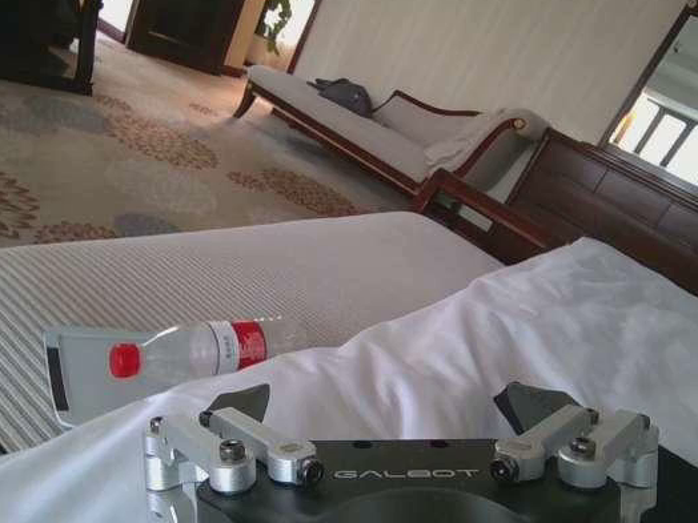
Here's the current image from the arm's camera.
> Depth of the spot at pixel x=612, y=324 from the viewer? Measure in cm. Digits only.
80
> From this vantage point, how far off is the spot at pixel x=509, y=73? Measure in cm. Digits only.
333
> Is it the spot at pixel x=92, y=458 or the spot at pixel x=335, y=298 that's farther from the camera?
spot at pixel x=335, y=298
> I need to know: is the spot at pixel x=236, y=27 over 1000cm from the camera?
no
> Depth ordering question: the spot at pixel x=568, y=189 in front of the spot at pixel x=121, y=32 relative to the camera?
yes
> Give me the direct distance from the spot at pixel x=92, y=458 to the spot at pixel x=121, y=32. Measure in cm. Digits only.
443
